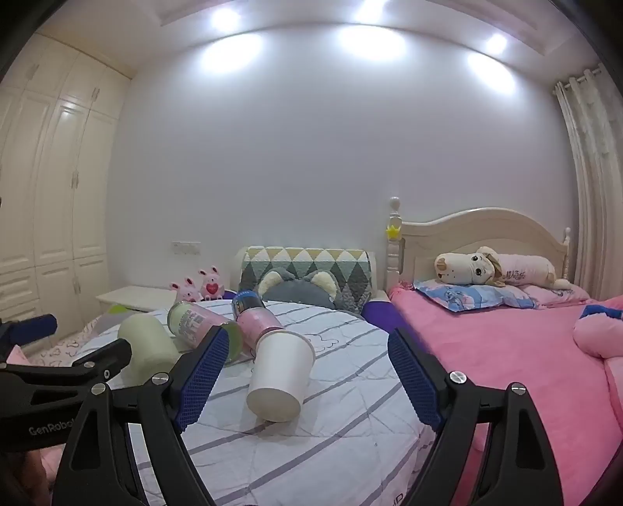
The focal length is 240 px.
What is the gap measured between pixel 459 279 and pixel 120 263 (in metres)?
2.355

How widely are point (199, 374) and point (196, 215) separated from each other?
152.9 cm

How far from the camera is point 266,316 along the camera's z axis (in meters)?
0.353

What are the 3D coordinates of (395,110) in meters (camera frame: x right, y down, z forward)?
(0.535, -0.938, 1.152)

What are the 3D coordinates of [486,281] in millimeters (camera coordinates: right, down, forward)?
(934, 78, 995)

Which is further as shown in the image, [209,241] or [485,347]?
[209,241]

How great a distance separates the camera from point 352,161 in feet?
4.088

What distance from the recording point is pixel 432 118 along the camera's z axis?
1129 mm

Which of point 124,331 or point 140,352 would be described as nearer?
point 140,352

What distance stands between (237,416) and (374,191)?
128.1cm

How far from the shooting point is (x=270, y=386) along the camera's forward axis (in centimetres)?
19.1

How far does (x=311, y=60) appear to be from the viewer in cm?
114.5

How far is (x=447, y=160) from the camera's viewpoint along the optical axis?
116.9 cm

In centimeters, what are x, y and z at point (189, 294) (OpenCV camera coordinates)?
(-42.8, 9.9, 79.9)

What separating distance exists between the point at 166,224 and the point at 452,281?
177.5 centimetres

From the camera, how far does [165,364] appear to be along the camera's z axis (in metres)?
0.207

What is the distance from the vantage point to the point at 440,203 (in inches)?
48.18

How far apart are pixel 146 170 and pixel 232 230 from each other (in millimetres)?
889

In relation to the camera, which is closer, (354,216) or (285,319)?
(285,319)

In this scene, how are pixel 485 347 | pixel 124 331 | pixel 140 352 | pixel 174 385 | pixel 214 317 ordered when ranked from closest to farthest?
pixel 174 385 → pixel 140 352 → pixel 124 331 → pixel 214 317 → pixel 485 347

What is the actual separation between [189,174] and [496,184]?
2.028 metres

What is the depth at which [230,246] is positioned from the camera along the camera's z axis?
1.410 m

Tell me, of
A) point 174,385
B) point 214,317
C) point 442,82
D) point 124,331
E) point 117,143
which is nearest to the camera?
point 174,385
